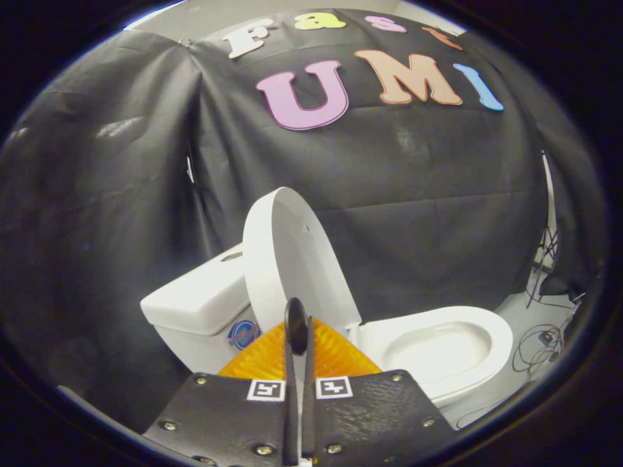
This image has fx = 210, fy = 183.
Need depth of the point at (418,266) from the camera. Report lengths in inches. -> Somewhere near 27 in.
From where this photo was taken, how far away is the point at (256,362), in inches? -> I'd say 3 in.
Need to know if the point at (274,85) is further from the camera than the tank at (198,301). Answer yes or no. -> Yes
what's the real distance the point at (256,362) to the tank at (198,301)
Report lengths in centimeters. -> It comes to 11 cm.
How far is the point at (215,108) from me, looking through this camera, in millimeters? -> I'd say 610 mm.
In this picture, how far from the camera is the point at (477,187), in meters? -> 0.57 m or so.
